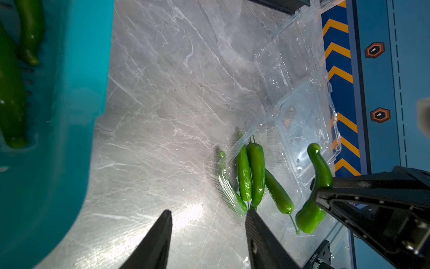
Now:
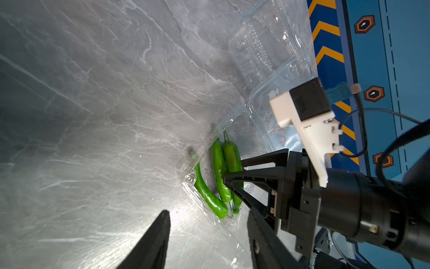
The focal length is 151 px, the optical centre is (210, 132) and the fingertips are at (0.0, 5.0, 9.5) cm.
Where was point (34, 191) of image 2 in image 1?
[93, 169]
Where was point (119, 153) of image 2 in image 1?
[161, 144]
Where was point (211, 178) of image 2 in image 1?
[233, 177]
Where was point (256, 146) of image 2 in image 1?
[272, 152]
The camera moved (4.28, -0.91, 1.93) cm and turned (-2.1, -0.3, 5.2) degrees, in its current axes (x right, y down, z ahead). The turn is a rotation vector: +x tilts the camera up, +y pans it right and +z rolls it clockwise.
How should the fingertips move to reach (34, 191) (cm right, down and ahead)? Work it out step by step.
In image 1: (93, 169)
Lens distortion: small
With the camera's turn undone = (93, 169) rotated by (2.1, 0.3, -5.2) degrees = (99, 173)
Shift in x = 99 - 34 = 65 px
Pixels from centre = 99 - 210 = -111 px
Depth = (focal length × move right - pixels from centre × move ahead) / shift = (151 × 4.28 - (-111) × 1.93) / 65 = (646.28 - (-214.23)) / 65 = 860.51 / 65 = 13.2 cm
Right of the camera ≈ -15.5 cm
Down from the camera ≈ 4.9 cm
From the fingertips = (right, down, depth) - fingertips = (-15.5, 4.9, 13.2) - (0.0, 5.0, 9.5) = (-15.5, -0.1, 3.7) cm
Would closing now pinch that exact spot? no
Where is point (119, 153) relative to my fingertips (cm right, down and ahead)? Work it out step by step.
In image 1: (161, 144)
Lens distortion: small
With the camera's turn undone = (161, 144) rotated by (2.1, 0.3, -5.2) degrees = (163, 143)
Shift in x = 163 - 119 = 44 px
Pixels from centre = 163 - 210 = -47 px
Depth = (focal length × move right - pixels from centre × move ahead) / shift = (151 × 4.28 - (-47) × 1.93) / 44 = (646.28 - (-90.71)) / 44 = 736.99 / 44 = 16.7 cm
Right of the camera = (x - centre x) × depth / focal length = (119 - 210) × 16.7 / 151 = -10.1 cm
Down from the camera = (y - centre y) × depth / focal length = (153 - 132) × 16.7 / 151 = 2.3 cm
From the fingertips = (right, down, depth) - fingertips = (-10.1, 2.3, 16.7) - (0.0, 5.0, 9.5) = (-10.1, -2.7, 7.2) cm
Would closing now pinch that exact spot? no
